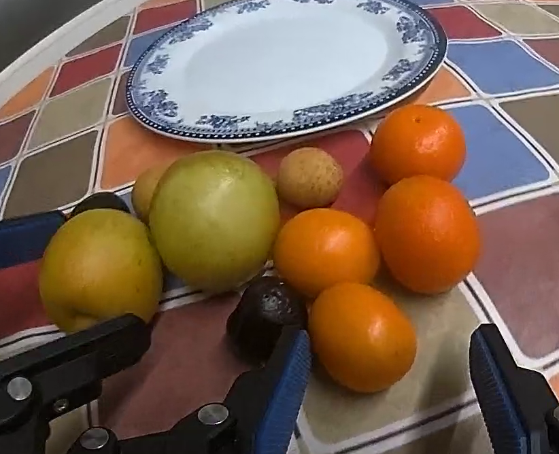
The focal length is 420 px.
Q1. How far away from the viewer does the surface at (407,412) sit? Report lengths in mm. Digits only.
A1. 121

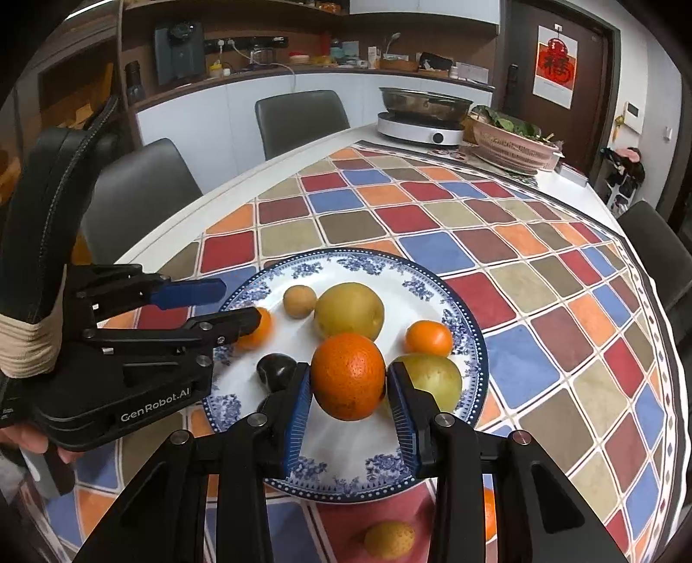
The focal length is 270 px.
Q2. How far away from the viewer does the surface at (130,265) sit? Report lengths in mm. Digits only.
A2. 136

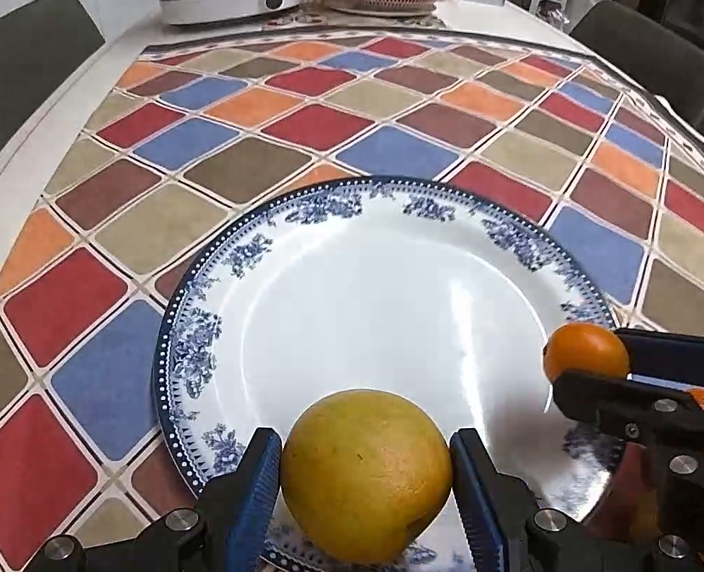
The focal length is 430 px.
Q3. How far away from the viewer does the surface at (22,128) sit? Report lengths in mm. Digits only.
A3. 386

